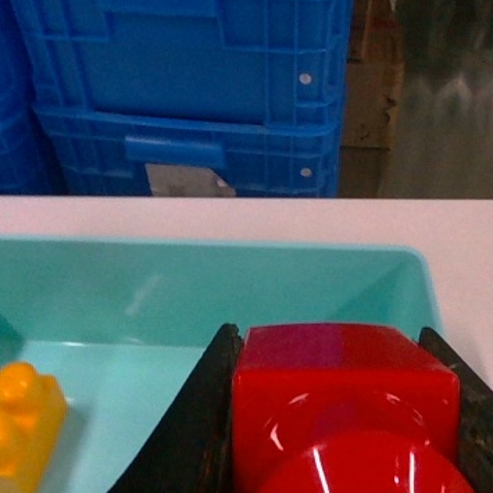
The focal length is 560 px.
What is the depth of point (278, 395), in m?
0.074
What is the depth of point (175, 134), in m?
0.563
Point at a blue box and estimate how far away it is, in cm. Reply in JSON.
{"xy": [203, 38], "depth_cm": 49.9}
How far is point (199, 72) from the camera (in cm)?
52.5
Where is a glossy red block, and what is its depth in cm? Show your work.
Location: (345, 411)
Endpoints: (234, 423), (457, 423)
Apparent size = 457 − 234 = 223 px
Real size ≈ 2.9 cm
Distance = focal length × real size ÷ apparent size = 560 × 2.9 ÷ 223 = 7.3 cm
